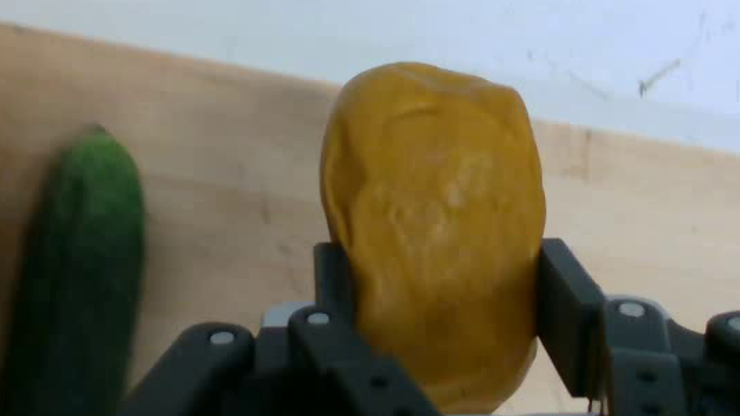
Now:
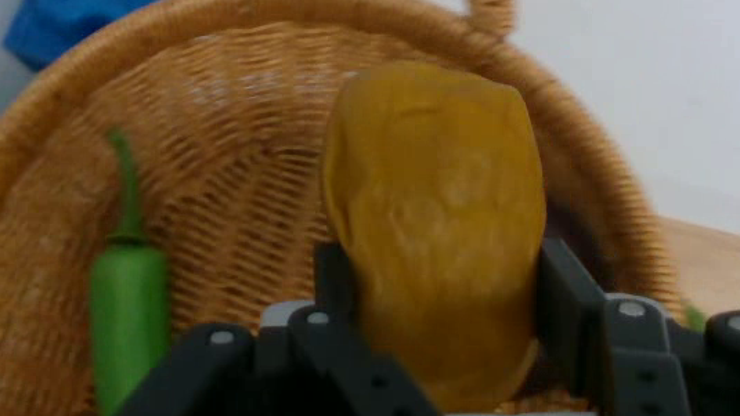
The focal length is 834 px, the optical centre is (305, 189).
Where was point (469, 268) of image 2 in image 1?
moved
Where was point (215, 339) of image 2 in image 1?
on the gripper
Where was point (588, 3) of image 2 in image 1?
out of view
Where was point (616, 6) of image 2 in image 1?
out of view
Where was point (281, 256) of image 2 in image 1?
out of view
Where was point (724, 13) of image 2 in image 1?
out of view
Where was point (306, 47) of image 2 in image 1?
out of view
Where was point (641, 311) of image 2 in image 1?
on the gripper
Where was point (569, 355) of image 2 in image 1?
on the gripper
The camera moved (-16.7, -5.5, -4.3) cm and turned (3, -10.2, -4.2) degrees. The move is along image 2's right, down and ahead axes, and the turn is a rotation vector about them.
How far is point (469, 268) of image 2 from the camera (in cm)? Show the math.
Match in image 1: it moved, so can't triangulate
Estimated depth ≈ 17.1 cm
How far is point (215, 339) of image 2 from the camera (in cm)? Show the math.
Match in image 1: it moves with the camera, so can't triangulate
Estimated depth ≈ 13.9 cm
